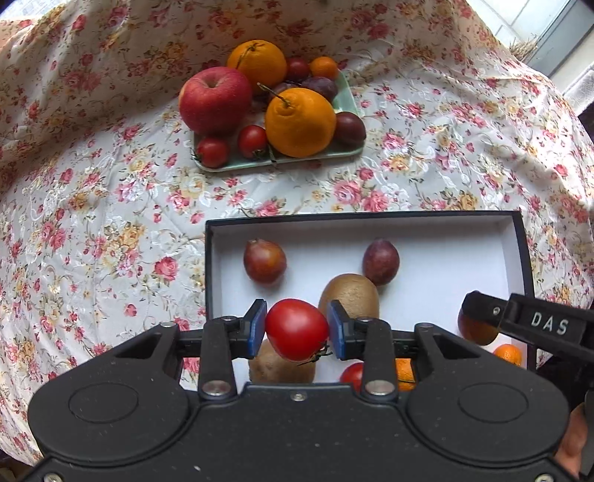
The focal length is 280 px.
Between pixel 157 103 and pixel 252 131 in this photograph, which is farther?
pixel 157 103

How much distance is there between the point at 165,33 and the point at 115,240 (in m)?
0.24

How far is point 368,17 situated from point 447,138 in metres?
0.19

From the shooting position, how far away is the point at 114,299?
0.781 ft

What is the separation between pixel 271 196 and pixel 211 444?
251 millimetres

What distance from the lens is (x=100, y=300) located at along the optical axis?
0.24 meters

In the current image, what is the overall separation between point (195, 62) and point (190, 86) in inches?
3.91

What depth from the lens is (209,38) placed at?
25.1 centimetres

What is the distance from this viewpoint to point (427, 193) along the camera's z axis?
0.944 feet

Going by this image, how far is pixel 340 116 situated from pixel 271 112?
80mm

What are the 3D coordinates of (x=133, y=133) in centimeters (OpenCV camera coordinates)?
(-21.3, -13.8, 28.9)

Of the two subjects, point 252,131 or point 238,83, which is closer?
point 238,83

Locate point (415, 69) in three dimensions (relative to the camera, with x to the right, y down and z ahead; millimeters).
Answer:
(176, -263, 336)

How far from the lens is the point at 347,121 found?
27.1 cm

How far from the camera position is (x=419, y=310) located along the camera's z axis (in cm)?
25.4

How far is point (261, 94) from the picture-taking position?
0.29 meters

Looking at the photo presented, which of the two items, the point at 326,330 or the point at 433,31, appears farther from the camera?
the point at 433,31

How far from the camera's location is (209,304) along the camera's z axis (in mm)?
209

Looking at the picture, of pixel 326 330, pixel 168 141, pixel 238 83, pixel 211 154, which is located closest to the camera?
pixel 326 330

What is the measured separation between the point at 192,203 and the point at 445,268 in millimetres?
275

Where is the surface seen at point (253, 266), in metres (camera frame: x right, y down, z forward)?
(-0.038, 0.021, 0.226)

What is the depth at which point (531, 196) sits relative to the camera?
11.91 inches

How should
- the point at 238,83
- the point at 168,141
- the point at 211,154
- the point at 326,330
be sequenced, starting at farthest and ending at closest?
the point at 168,141
the point at 211,154
the point at 238,83
the point at 326,330
